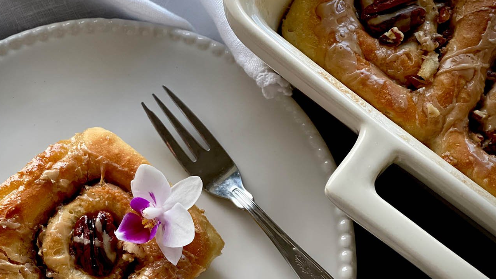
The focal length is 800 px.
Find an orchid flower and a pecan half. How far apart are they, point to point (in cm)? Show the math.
Orchid flower: at (160, 212), depth ≈ 33.6 cm
Pecan half: at (94, 243), depth ≈ 33.8 cm
Gap across the image ≈ 3.1 cm
Depth gap = 33.8 − 33.6 = 0.2 cm
Distance = √(gap across the image² + depth gap²) = √(3.1² + 0.2²) = 3.1 cm
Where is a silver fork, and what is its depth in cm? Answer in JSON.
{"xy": [230, 188], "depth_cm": 36.9}
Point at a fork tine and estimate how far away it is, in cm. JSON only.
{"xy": [168, 139], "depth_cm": 37.6}
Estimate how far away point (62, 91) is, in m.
0.39
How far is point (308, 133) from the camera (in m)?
0.37
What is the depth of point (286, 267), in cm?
36.3
